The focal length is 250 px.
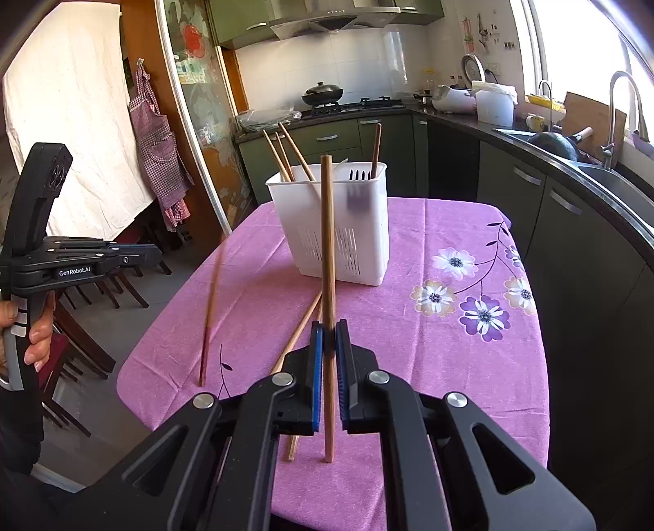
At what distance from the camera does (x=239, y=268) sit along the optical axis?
0.444 m

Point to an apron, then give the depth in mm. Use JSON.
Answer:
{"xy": [157, 147], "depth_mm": 1004}

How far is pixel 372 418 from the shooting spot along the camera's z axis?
0.213ft

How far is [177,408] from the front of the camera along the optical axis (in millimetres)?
244

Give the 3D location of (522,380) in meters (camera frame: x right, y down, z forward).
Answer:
(0.216, 0.122, 0.191)

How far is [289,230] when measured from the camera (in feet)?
1.107

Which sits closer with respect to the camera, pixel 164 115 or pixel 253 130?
pixel 164 115

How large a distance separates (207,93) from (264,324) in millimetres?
1643

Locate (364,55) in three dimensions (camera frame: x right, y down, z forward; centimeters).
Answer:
(34.1, -184.7, 156.5)

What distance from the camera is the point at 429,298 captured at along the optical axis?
31.1 centimetres

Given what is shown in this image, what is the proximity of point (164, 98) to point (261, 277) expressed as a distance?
127.6 centimetres

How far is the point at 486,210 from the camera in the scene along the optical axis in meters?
0.444

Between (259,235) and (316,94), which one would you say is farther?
(316,94)

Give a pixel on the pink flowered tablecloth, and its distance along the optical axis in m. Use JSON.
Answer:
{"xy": [409, 360], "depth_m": 0.253}

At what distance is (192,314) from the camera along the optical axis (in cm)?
37.4

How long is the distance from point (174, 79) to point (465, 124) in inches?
55.28

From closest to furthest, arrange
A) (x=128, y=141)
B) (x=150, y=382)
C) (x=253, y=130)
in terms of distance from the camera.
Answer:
(x=150, y=382) → (x=128, y=141) → (x=253, y=130)

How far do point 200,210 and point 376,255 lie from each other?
4.461ft

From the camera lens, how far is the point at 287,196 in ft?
0.970

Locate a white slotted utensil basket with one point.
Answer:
(339, 229)
